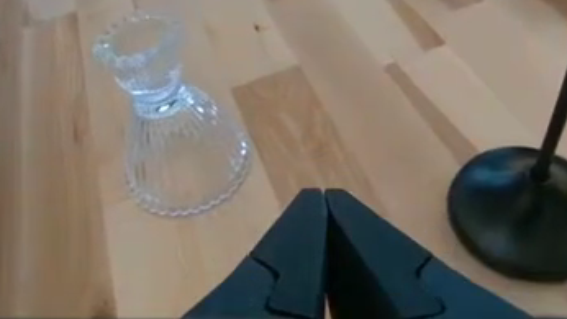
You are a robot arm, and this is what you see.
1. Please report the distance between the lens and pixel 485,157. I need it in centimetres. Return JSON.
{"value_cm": 26.2}
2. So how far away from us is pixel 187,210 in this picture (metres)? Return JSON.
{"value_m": 0.280}
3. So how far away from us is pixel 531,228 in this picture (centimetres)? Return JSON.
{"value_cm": 22.8}
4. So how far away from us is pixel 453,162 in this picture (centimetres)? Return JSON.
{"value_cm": 27.5}
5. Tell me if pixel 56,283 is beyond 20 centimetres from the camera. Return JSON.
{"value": true}
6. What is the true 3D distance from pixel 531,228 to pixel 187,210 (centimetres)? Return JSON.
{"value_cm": 16.4}
